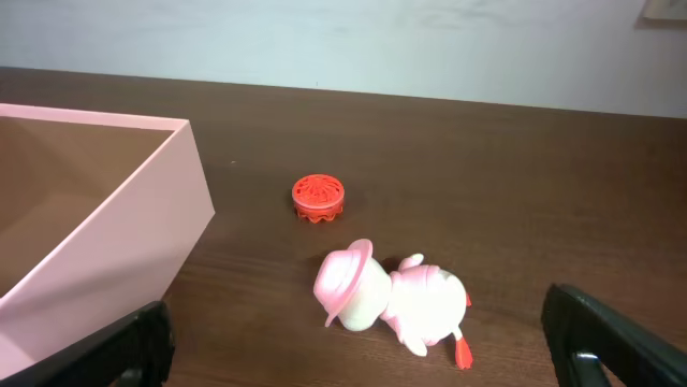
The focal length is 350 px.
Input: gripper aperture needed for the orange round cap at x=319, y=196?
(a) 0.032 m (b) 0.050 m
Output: b
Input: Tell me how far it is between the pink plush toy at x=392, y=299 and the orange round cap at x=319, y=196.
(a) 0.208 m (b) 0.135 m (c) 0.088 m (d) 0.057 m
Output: b
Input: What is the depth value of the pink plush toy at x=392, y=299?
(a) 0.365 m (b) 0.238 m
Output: b
